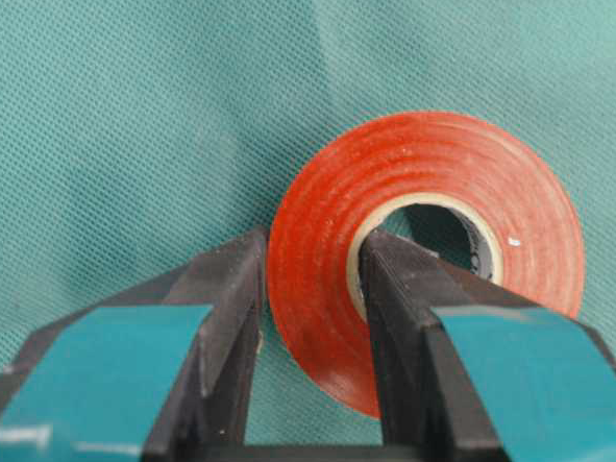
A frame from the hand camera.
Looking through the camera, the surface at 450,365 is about 8.5 cm away.
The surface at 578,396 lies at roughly 7.4 cm from the camera.
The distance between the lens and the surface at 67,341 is 8.7 cm.
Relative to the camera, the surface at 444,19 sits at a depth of 16.9 cm.
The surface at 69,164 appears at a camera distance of 16.8 cm.
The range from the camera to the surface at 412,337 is 9.6 cm.
